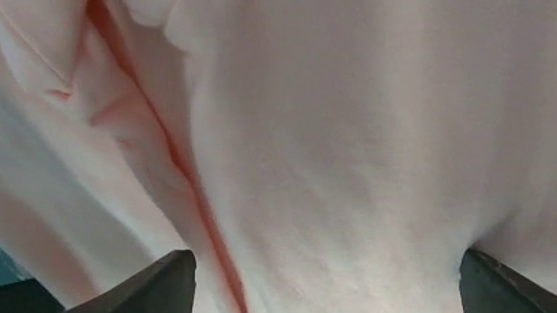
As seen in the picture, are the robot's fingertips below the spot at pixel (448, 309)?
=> No
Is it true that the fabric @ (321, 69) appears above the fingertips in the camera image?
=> Yes
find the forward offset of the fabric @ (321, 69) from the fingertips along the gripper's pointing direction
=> Approx. 2.1cm
